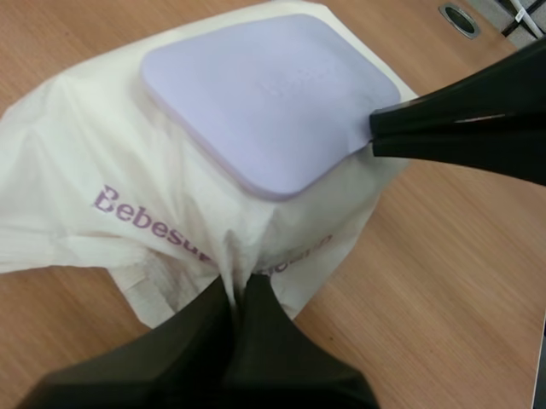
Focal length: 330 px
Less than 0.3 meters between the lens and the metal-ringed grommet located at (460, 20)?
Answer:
No.
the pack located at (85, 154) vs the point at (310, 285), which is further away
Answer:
The point at (310, 285).
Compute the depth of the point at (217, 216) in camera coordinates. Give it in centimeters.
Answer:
9.7 centimeters.
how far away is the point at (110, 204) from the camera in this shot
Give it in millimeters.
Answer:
104 millimeters.
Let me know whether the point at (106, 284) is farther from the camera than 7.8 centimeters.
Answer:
Yes.
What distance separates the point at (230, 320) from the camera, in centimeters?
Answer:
9.6 centimeters.
